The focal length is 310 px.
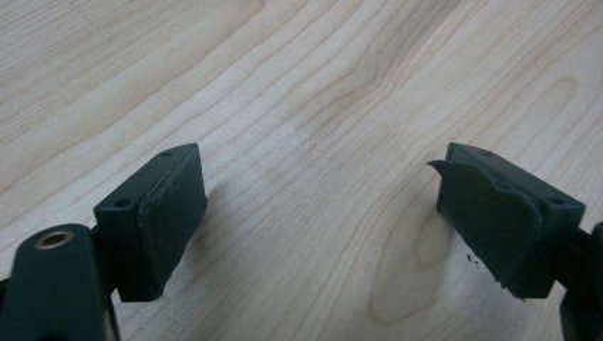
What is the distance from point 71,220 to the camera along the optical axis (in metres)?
0.10

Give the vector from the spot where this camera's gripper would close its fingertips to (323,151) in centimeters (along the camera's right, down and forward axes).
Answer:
(-0.2, -0.9, 0.1)

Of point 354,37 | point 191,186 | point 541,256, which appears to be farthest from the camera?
point 354,37

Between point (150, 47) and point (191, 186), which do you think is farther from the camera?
point (150, 47)

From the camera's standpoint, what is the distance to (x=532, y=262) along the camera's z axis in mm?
63

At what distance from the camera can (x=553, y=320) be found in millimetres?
91

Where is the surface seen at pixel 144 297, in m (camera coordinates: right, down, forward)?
(-0.035, 0.028, 0.067)

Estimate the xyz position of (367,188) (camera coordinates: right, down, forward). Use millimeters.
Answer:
(23, 6, 107)

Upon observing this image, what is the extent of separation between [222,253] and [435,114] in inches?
3.68

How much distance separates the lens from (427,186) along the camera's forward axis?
107 mm

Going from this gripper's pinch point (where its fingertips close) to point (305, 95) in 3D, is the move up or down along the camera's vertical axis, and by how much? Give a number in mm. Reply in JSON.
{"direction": "up", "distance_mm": 32}

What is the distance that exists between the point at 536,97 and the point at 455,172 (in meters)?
0.07

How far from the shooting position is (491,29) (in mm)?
138

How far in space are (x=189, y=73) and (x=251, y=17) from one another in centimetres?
3.9

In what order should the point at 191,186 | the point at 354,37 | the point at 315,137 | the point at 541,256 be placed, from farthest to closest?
the point at 354,37 → the point at 315,137 → the point at 191,186 → the point at 541,256

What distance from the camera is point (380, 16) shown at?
141mm

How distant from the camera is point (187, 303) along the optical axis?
0.09 m

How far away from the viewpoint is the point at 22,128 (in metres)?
0.12

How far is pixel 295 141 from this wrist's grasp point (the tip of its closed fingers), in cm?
1.8

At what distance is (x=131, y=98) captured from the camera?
0.399 feet

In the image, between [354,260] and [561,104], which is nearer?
[354,260]

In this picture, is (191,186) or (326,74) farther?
(326,74)

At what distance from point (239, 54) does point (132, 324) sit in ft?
0.35

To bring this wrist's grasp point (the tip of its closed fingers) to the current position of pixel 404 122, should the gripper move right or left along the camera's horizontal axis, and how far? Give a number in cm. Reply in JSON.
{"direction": "right", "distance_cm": 2.9}

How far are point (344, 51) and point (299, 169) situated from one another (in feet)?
0.19

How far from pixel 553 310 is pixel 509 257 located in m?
0.04

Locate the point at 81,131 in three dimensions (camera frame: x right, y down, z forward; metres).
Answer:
(-0.083, -0.015, 0.116)
